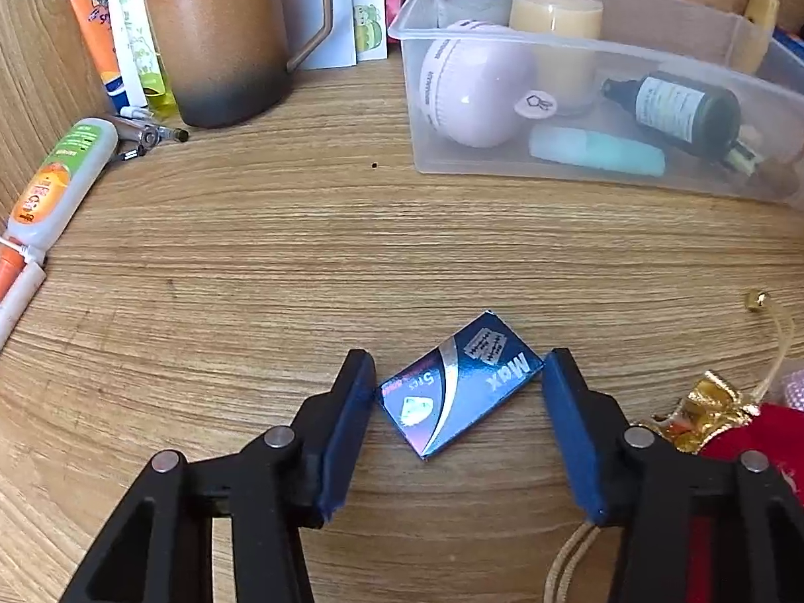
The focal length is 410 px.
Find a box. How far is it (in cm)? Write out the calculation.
Pixel: (459, 392)
Edges: (396, 429), (517, 334)
Size in the image = √((517 - 396)² + (429 - 334)²) = 154 px
Physical size ≈ 4.7 cm
Distance = focal length × physical size / size in the image = 410 × 4.7 / 154 = 12.5 cm
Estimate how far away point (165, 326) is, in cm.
13.2
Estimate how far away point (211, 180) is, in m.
0.190
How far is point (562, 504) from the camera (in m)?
0.101
